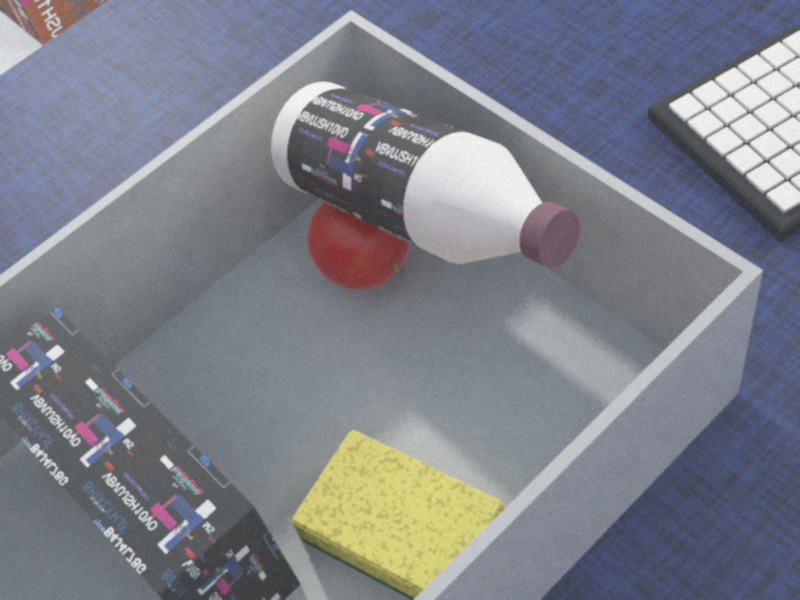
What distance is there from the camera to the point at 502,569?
538 mm

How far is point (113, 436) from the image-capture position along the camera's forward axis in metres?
0.58

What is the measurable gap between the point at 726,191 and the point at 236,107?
31.2 centimetres

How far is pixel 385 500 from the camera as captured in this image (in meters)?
0.62

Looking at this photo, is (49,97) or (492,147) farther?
(49,97)

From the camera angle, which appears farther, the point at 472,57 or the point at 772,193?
the point at 472,57

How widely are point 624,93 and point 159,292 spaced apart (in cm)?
34.3

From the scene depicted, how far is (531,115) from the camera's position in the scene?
2.637ft

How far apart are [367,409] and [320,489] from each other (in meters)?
0.07

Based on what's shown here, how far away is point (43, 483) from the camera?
689mm

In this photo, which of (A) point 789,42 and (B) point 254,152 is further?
(A) point 789,42

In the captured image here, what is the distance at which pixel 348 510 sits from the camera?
62.4 centimetres

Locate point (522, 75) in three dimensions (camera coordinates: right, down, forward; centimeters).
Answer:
(8.7, -15.9, 82.6)

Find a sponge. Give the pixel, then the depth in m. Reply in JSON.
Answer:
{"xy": [391, 515], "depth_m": 0.619}

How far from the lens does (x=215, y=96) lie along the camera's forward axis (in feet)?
2.81

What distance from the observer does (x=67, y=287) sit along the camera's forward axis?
662mm

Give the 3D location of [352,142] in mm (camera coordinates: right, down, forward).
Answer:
(-26, -85, 627)

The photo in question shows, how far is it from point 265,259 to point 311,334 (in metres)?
0.07
